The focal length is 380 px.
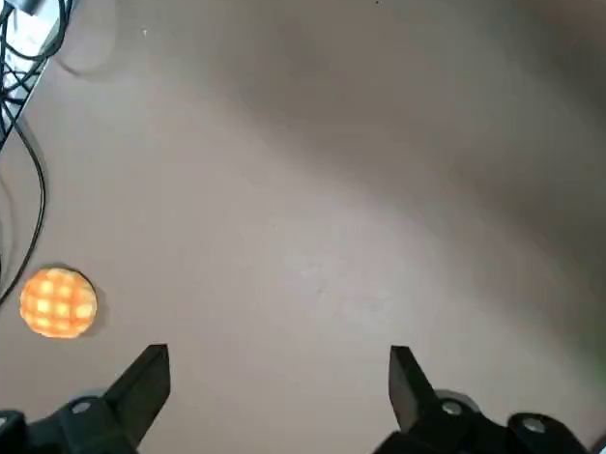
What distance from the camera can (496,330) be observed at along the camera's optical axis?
52.4 cm

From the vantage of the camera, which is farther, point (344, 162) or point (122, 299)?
point (122, 299)

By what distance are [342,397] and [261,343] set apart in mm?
146

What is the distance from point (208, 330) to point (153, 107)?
1.021 feet

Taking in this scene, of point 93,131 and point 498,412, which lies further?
point 498,412

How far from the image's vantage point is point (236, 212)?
500 millimetres

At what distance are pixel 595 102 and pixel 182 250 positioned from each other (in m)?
0.563

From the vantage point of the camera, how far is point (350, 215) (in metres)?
0.498

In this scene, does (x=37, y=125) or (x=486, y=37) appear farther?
(x=37, y=125)

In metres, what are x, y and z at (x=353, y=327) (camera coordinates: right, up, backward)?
(0.071, -0.143, -0.528)

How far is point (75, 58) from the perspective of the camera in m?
0.467

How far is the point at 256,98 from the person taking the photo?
18.56 inches

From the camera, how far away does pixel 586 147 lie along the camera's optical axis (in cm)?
47.4

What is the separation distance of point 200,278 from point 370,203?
10.00 inches

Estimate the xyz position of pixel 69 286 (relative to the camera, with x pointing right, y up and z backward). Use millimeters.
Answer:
(-321, -82, -509)

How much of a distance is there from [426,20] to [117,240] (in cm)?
48.7

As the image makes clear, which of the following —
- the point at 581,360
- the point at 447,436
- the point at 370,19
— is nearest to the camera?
the point at 447,436

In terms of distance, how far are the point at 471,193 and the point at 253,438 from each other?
47.7cm

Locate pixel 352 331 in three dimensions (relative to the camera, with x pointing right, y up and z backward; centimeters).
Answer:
(7.0, -14.8, -52.9)

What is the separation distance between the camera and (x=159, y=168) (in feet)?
1.611

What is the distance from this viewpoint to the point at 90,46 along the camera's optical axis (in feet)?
1.522

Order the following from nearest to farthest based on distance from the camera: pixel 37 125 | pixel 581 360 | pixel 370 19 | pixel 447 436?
pixel 447 436, pixel 370 19, pixel 37 125, pixel 581 360

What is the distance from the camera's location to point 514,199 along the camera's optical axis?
0.488 meters
